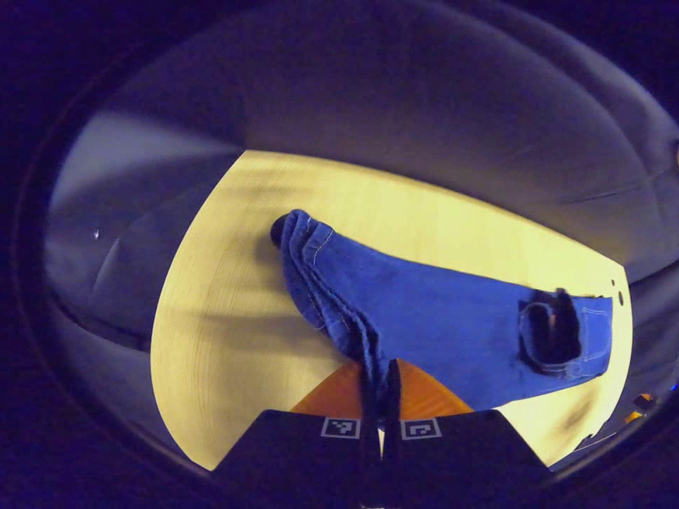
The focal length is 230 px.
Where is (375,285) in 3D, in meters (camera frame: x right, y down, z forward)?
(0.036, 0.035, 0.223)

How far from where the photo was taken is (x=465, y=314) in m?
0.214

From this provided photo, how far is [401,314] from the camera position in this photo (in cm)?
21.0

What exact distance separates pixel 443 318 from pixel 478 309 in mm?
50

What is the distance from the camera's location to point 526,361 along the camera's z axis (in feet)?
0.574

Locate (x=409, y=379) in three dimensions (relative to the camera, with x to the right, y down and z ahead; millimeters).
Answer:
(33, 74, 97)

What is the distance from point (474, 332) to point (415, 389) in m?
0.165

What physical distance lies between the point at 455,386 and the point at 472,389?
0.021 m

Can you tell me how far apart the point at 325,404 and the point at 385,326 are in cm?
13.7

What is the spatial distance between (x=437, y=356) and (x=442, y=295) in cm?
7.6

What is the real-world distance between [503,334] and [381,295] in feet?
0.535

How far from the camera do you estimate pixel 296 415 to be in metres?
0.064

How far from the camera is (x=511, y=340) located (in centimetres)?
19.5

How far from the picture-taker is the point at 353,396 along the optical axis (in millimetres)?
85

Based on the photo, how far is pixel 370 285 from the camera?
222 millimetres

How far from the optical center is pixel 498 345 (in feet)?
0.634

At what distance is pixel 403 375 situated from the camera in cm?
10.3

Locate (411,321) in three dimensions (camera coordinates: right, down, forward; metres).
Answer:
(0.070, 0.076, 0.208)
